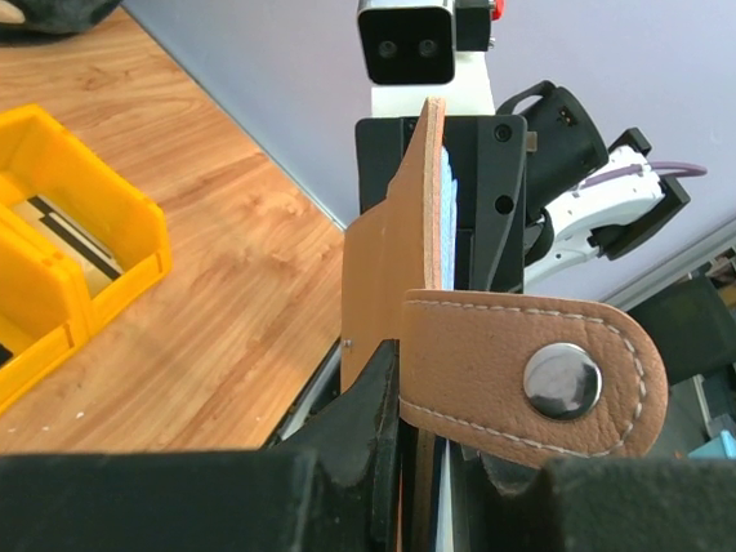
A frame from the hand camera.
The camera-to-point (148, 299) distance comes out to 57.9 cm.
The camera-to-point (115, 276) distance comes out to 55.8 cm.
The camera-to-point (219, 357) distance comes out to 59.4 cm.
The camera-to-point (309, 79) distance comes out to 87.8 cm.
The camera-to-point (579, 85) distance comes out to 74.7 cm.
